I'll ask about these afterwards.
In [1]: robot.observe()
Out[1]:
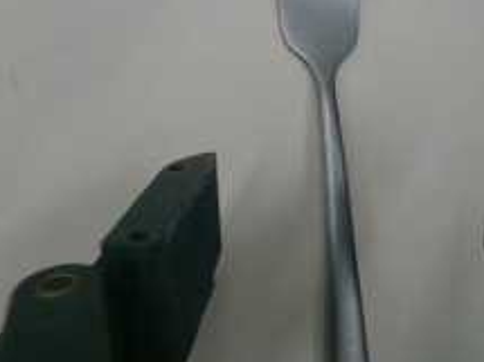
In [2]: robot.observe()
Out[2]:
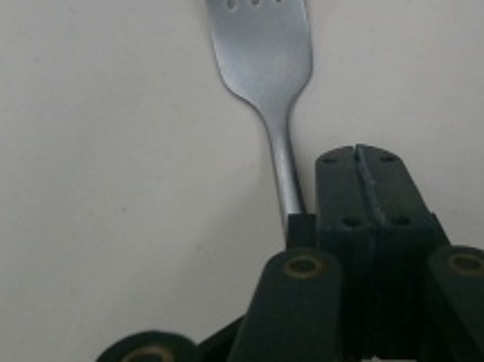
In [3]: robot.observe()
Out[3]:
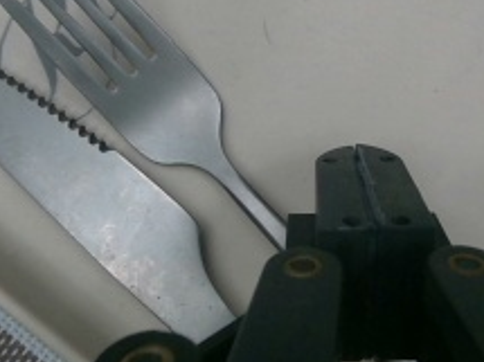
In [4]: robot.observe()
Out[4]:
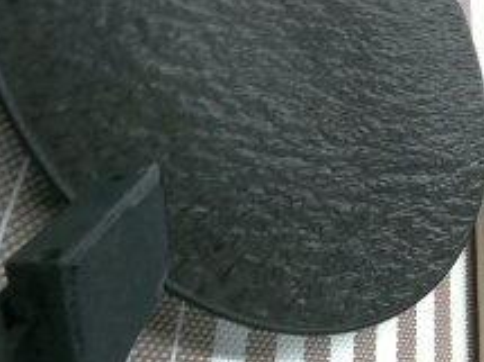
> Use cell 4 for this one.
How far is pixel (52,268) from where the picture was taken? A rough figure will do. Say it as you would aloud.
seven centimetres
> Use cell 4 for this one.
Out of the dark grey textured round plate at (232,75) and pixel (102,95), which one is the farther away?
the dark grey textured round plate at (232,75)
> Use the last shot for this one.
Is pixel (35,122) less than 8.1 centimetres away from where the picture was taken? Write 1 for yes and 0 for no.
0
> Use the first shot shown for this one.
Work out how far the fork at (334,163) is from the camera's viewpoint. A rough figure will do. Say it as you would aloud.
thirteen centimetres
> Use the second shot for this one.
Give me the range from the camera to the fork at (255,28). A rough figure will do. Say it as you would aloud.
twelve centimetres
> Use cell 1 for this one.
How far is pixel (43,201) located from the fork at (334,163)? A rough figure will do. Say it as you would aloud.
seven centimetres
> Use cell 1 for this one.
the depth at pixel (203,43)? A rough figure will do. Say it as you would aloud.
fourteen centimetres
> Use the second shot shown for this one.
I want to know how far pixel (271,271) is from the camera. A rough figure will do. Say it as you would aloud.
seven centimetres
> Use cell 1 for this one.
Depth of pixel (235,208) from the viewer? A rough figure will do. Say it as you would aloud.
thirteen centimetres
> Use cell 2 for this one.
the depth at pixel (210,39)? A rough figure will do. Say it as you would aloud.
twelve centimetres
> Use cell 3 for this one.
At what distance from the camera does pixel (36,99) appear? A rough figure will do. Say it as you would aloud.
twelve centimetres
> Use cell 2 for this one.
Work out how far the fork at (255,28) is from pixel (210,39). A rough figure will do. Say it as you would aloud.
one centimetre
